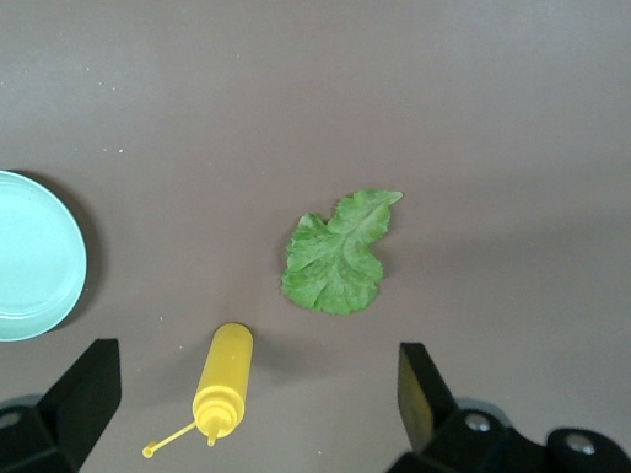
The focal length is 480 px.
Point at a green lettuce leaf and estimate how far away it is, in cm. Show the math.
Position in the image: (334, 273)
Endpoints: (323, 311), (350, 197)
Size in the image = sqrt((350 - 323)^2 + (311 - 197)^2) = 117 px
Physical size: about 13.7 cm
Distance from the camera = focal length * physical size / size in the image = 480 * 13.7 / 117 = 56.2 cm
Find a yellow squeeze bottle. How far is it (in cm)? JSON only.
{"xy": [220, 398], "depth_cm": 42.2}
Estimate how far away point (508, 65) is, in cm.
51.9
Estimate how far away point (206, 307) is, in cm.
56.1
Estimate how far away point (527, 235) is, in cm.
54.7
